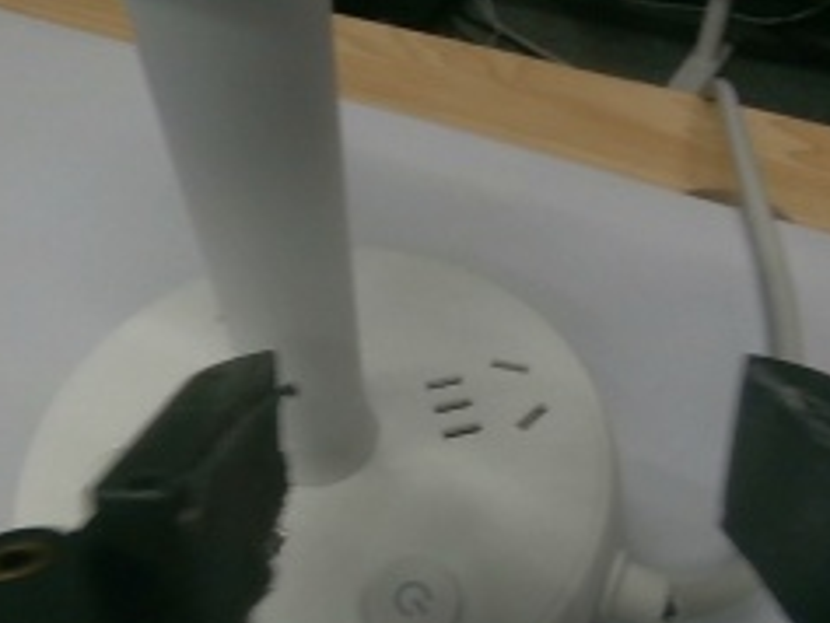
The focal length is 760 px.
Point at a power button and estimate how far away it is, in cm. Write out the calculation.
Position in the image: (411, 596)
Edge pixels: (365, 603), (460, 603)
Apparent size = 460 - 365 = 95 px
Physical size ≈ 1.6 cm
Distance from the camera = focal length * physical size / apparent size = 760 * 1.6 / 95 = 12.8 cm
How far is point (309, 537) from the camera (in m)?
0.135
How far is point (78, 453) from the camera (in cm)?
14.8
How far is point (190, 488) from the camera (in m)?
0.069
